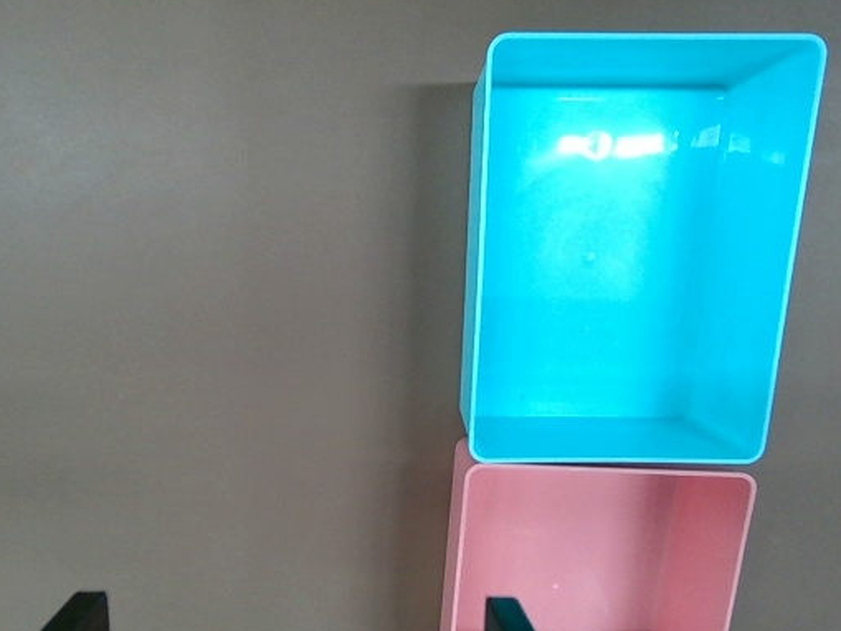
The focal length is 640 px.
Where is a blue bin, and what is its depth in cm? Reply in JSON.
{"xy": [643, 159], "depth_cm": 56.3}
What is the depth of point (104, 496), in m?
0.64
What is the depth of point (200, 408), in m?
0.61
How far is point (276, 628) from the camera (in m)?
0.67
